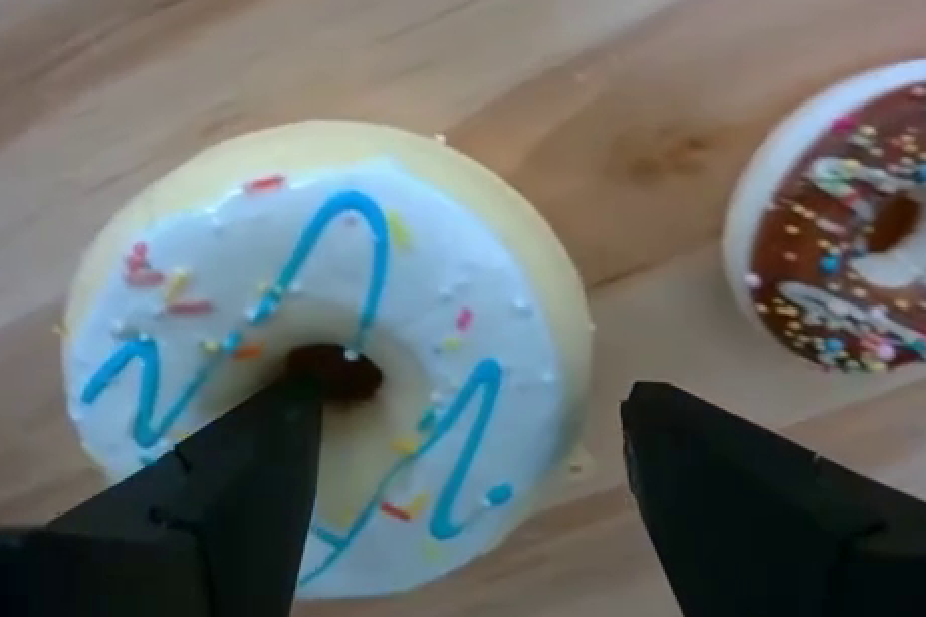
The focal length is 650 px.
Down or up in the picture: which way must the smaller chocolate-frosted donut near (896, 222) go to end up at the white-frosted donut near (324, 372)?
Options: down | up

down

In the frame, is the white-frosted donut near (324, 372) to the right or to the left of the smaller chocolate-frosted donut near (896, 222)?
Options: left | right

left

